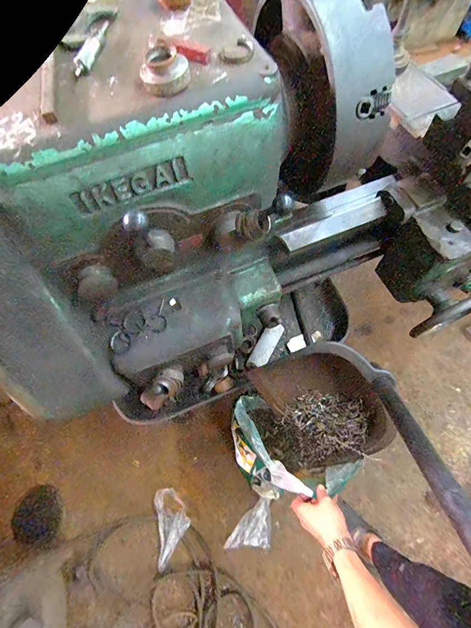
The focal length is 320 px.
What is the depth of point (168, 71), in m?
0.365
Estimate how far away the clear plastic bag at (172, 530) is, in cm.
107.5
